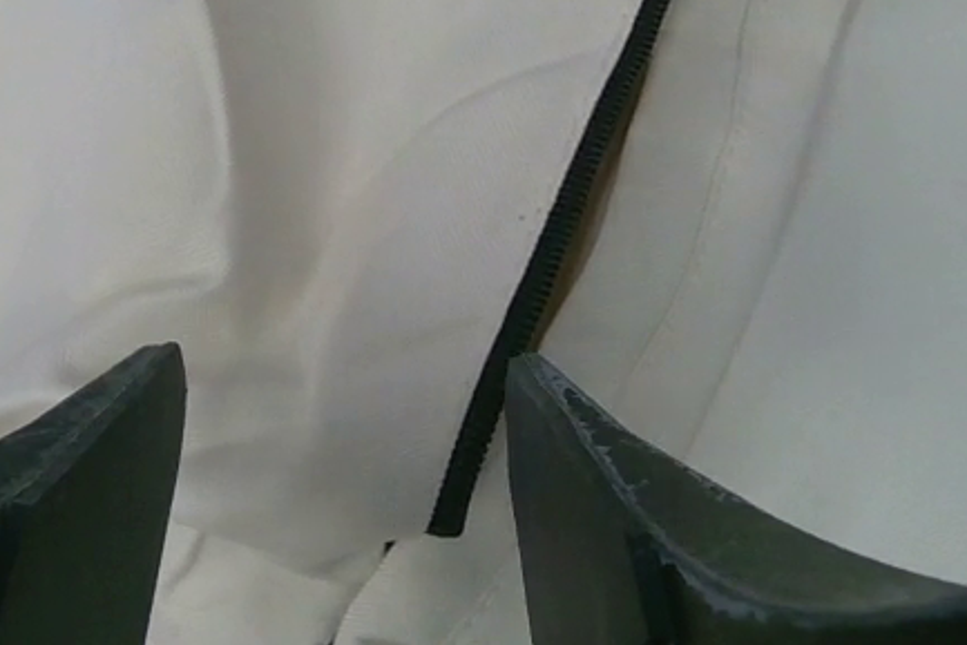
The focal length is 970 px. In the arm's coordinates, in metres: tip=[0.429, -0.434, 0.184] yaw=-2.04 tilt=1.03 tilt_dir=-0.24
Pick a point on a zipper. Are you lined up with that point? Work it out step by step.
Zipper: at (461, 458)
Spot straight below the gripper: (387, 369)
Offset right in the picture ≈ 0.013 m
Offset up in the picture ≈ -0.015 m
Picture right, in the arm's axes = (cos(yaw), sin(yaw)) = (cos(-2.04), sin(-2.04)) = (-0.452, -0.892)
Picture up, in the arm's axes = (-sin(yaw), cos(yaw)) = (0.892, -0.452)
Move = offset right * picture right + offset up * picture up = 0.013 * (-0.452, -0.892) + (-0.015) * (0.892, -0.452) = (-0.019, -0.005) m
New position = tip + move = (0.429, -0.434) + (-0.019, -0.005) = (0.410, -0.439) m
Distance to move = sqrt((-0.019)^2 + (-0.005)^2) = 0.01965 m
Lined up (within 0.02 m)? 0.01965 < 0.02, so yes
